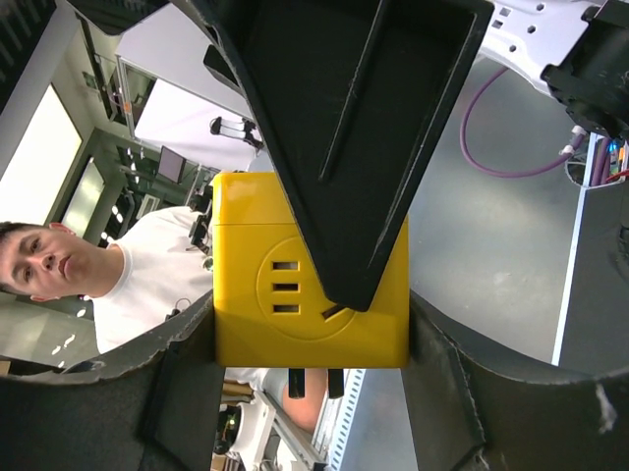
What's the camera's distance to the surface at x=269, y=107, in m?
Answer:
0.10 meters
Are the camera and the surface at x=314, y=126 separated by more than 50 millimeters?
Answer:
yep
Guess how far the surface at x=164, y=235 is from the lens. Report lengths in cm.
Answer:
129 centimeters
